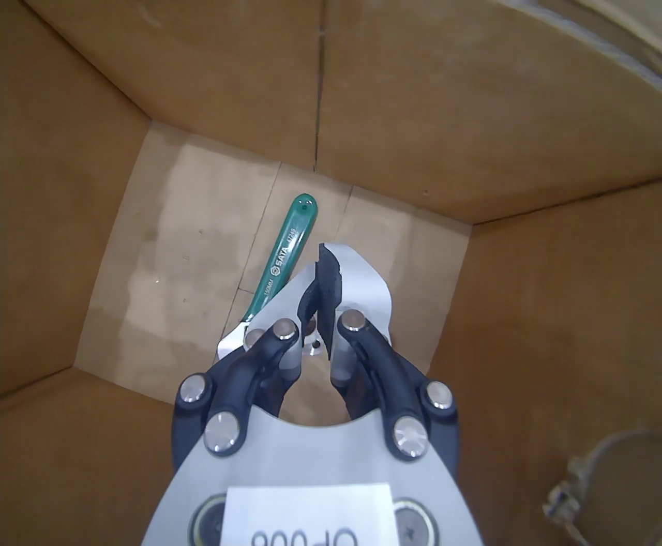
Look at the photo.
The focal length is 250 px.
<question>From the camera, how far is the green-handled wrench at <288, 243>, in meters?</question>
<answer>Approximately 0.191 meters.</answer>
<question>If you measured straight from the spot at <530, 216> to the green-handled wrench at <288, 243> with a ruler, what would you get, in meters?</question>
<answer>Approximately 0.165 meters.</answer>
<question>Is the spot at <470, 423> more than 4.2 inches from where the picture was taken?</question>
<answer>Yes.</answer>
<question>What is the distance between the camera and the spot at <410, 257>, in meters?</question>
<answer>Approximately 0.208 meters.</answer>
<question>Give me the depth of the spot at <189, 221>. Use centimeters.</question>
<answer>Approximately 20.1 centimeters.</answer>
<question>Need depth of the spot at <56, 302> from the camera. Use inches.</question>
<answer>Approximately 6.8 inches.</answer>
